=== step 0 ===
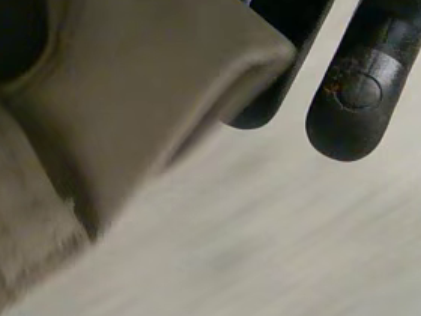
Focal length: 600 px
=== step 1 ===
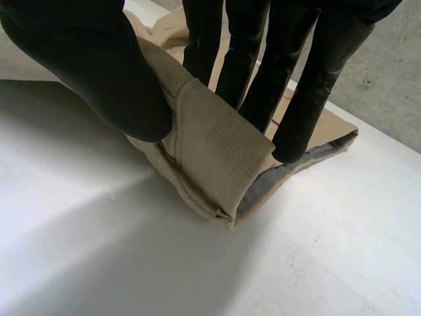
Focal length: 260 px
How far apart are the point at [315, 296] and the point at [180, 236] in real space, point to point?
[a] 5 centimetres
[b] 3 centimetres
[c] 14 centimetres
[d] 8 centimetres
[d]
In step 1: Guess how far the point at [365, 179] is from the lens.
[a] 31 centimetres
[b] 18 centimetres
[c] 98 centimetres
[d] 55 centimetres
[a]
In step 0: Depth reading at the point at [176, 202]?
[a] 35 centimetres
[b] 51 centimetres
[b]
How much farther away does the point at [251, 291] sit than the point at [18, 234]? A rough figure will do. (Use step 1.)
2 centimetres
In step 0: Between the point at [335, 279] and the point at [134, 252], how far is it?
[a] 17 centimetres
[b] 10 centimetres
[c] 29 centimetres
[a]
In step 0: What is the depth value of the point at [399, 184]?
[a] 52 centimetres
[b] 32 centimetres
[a]
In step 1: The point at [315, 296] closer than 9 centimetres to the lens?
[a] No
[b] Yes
[a]
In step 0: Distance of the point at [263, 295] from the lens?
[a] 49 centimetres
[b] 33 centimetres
[a]
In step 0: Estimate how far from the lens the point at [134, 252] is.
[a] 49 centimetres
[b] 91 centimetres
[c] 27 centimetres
[a]
